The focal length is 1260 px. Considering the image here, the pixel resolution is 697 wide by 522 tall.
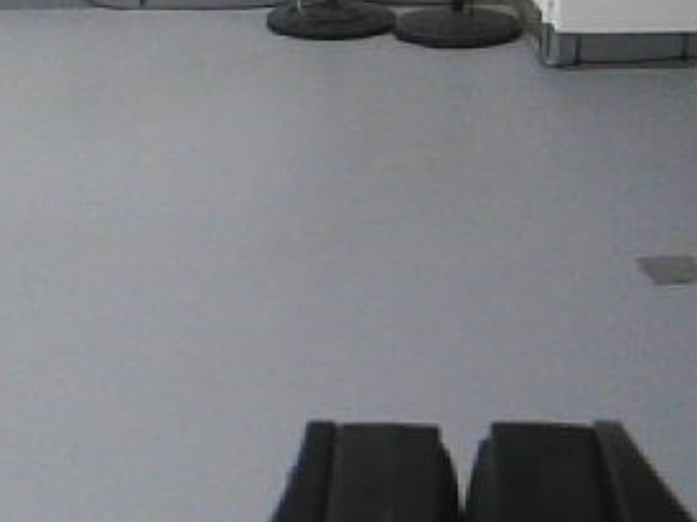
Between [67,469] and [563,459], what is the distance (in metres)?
1.720

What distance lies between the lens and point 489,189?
104.79 inches

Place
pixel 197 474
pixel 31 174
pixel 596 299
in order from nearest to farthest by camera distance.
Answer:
pixel 197 474 < pixel 596 299 < pixel 31 174

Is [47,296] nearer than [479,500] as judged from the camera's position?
No

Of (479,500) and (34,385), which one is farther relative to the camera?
(34,385)

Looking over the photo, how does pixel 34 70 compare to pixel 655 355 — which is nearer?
pixel 655 355

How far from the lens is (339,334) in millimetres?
2089

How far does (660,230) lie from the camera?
244.9 centimetres

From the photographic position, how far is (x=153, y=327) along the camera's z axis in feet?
7.011

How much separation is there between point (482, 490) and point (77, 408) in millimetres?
1851

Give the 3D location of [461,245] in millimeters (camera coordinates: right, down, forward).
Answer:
(216, -29, 2397)

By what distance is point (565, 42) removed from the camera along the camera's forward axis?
11.308 ft

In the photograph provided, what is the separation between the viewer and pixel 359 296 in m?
2.211

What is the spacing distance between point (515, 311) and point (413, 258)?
0.928ft

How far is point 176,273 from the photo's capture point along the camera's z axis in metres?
2.328

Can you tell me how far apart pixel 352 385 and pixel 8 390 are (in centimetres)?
51.3

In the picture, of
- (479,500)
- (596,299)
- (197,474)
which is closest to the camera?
(479,500)

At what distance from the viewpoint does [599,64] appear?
3.472 metres

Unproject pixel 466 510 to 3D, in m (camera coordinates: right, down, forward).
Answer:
(0.011, 0.023, 0.115)

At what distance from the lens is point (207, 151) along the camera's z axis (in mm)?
2911

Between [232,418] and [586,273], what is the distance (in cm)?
75.0

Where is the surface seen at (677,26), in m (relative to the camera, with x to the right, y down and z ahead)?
(0.918, -0.654, 3.416)

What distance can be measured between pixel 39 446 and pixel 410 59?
203.5 centimetres
